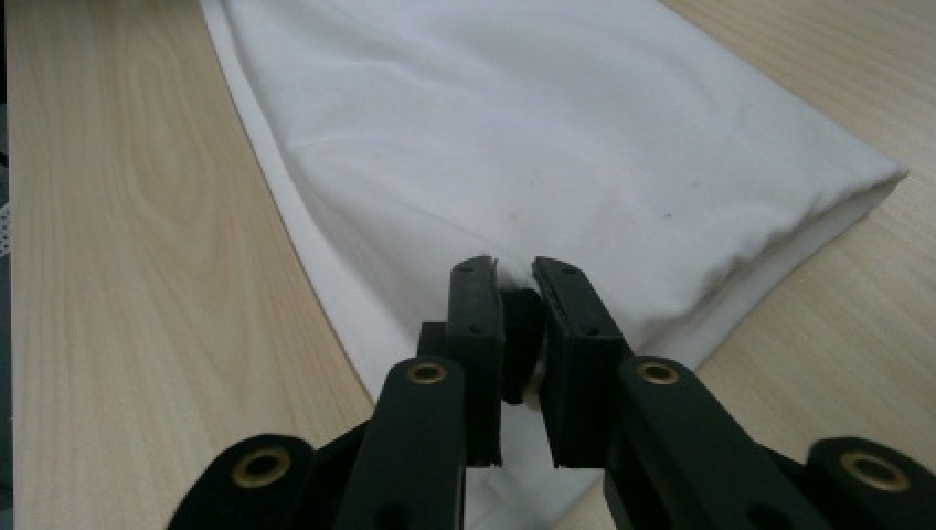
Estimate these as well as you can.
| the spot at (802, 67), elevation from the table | 0.0 inches |
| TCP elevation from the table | 1.3 inches |
